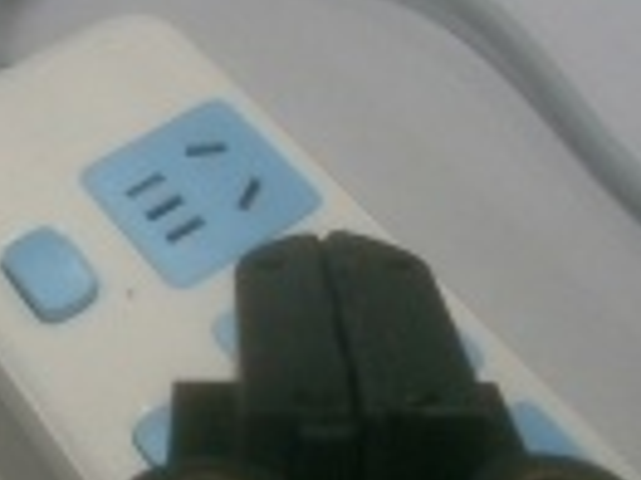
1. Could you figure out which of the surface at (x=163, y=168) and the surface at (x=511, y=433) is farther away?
the surface at (x=163, y=168)
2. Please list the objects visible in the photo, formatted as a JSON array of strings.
["power strip", "grey cable", "black gripper"]
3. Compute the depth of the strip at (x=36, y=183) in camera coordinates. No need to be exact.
around 0.20 metres
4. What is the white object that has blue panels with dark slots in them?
It is a power strip.
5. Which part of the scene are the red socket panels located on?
The socket panels are blue, not red.
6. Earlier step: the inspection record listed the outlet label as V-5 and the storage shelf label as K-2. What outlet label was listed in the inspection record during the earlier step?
The outlet label was listed as V-5.
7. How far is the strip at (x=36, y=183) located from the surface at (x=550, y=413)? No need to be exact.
around 0.10 metres
